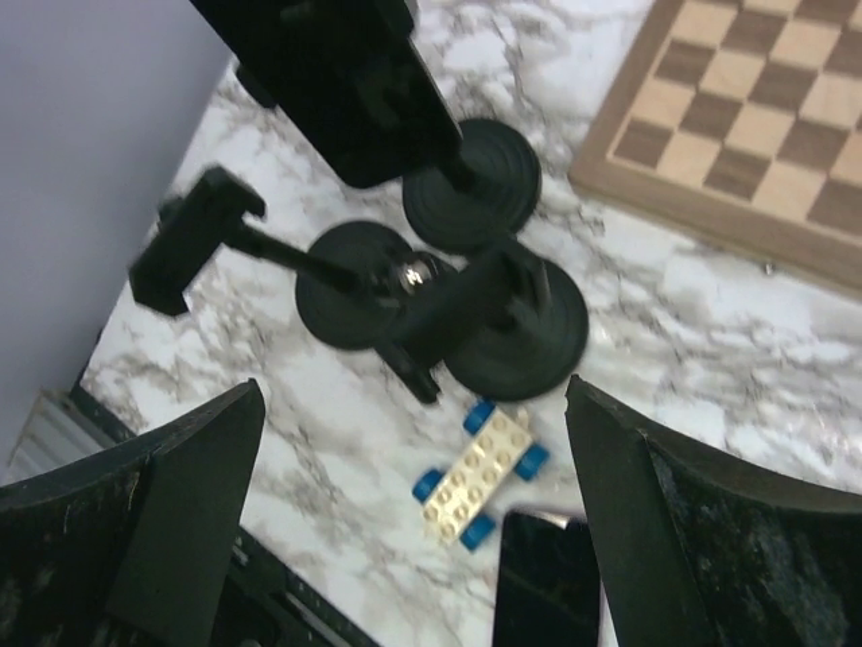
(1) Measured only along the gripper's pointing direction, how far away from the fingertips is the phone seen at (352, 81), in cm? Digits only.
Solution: 16.3
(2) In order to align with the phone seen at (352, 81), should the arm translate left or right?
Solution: left
